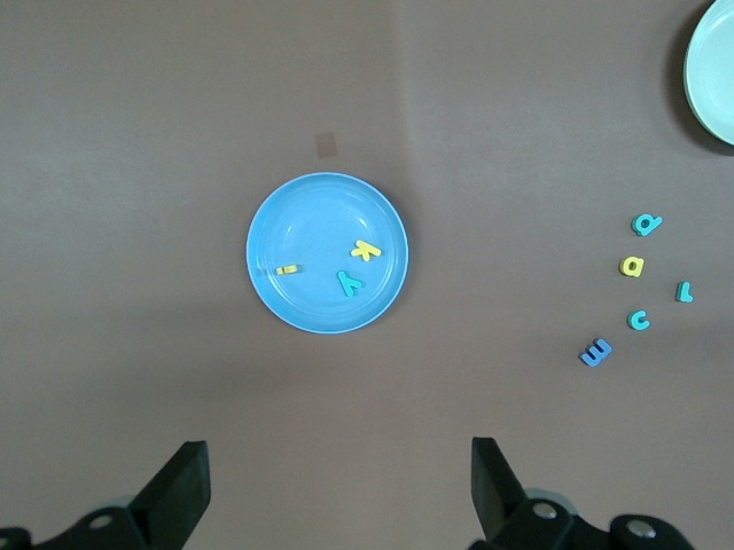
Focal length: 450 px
Could you tell me whether the blue plate near x=325, y=289 would fit into a gap 0.4m wide? yes
Give me the depth of the blue plate near x=325, y=289. (in m) 0.566
